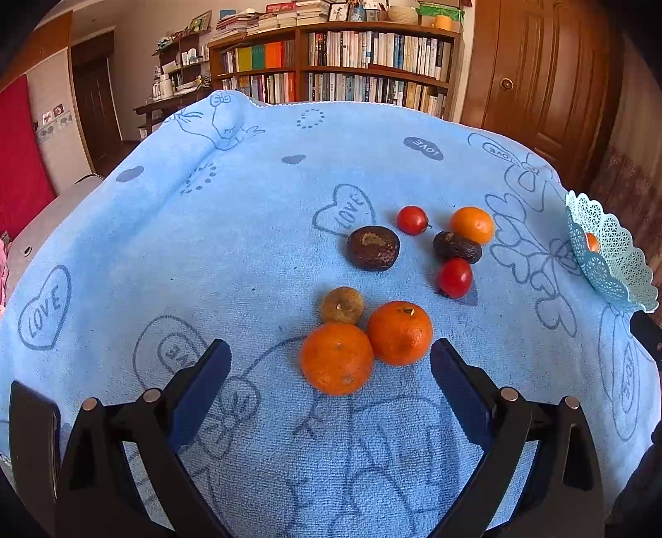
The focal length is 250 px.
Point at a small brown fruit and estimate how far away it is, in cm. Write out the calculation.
Location: (342, 305)
Opposite edges: (321, 304), (364, 306)
Apparent size = √((364 - 321)² + (306 - 304)²) = 43 px
True size ≈ 2.5 cm
Depth = focal length × true size / apparent size = 250 × 2.5 / 43 = 14.5 cm
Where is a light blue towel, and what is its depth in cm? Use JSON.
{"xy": [248, 232], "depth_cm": 21.2}
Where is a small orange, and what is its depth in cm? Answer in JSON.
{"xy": [472, 224], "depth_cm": 19.7}
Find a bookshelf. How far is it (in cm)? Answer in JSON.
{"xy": [339, 66], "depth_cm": 98.6}
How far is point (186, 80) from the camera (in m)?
1.531
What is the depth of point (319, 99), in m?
1.199
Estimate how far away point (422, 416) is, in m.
0.119
